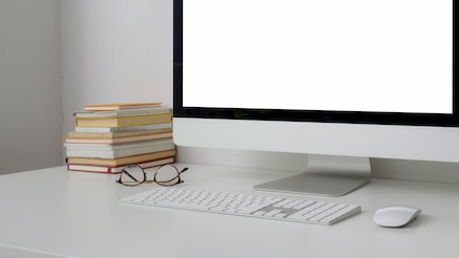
### How long is the monitor stand located at x=325, y=176 at its longest point? Give it in m.
0.22m.

### How long is the eyeglasses located at x=159, y=178 at its longest point? Give it in m.
0.14m.

### How long is the white keyboard located at x=246, y=206 at its longest point? Give it in m.
0.41m.

### How long is the white book located at x=117, y=149 at its longest point? Give it in m.
0.23m.

### How long is the brown book located at x=122, y=159 at its longest point? Give it in m.
0.23m.

### From the camera, how far is the computer monitor located at x=325, y=42? Give it in m.
1.79m.

